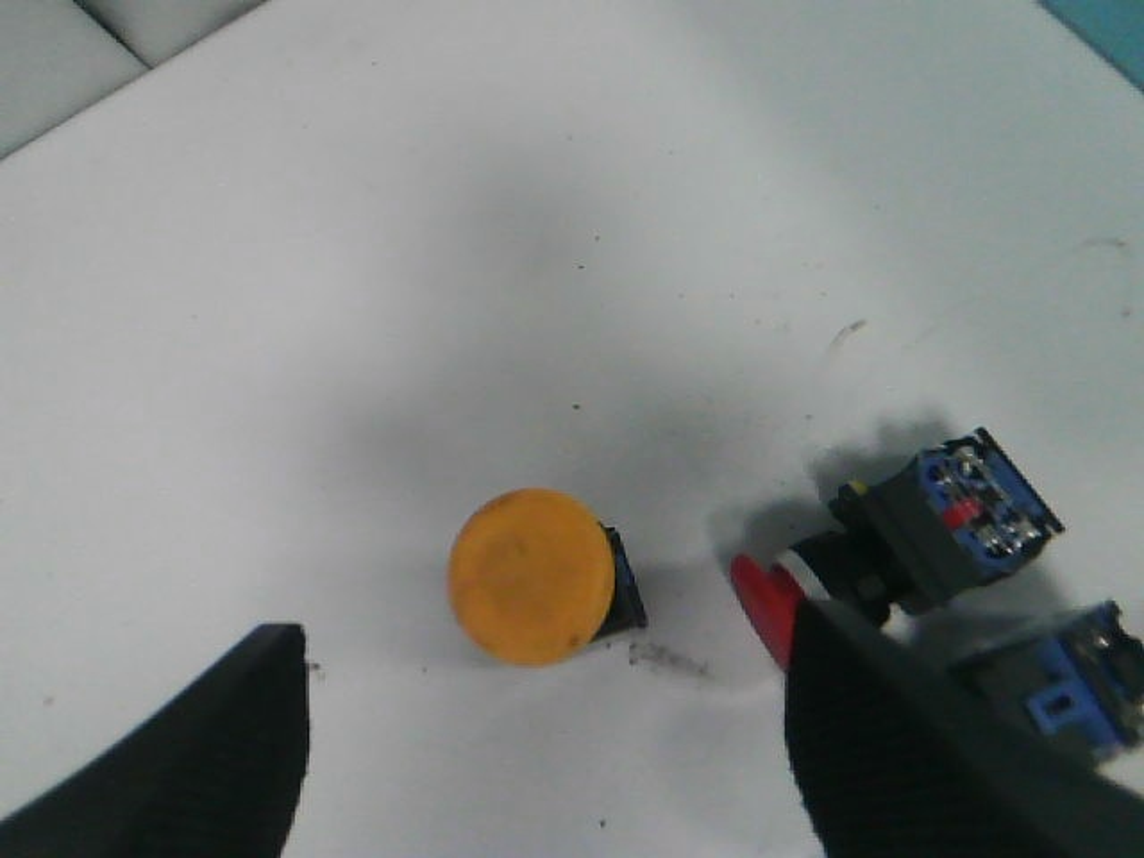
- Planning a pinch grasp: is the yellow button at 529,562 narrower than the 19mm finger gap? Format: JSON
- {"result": false}
